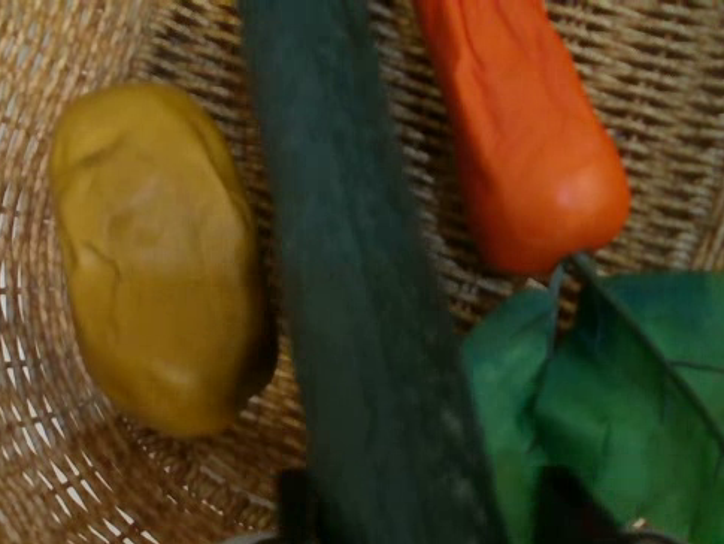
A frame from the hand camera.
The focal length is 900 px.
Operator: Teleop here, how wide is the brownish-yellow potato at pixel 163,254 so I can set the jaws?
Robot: Around 4.9 cm across.
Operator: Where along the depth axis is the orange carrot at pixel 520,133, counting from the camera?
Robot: 22.9 cm from the camera.
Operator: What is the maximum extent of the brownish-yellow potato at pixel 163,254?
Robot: around 9.3 cm
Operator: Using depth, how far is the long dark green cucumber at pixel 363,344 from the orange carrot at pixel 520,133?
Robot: Roughly 9.4 cm.
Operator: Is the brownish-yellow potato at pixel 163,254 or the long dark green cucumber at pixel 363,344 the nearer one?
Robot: Going with the long dark green cucumber.
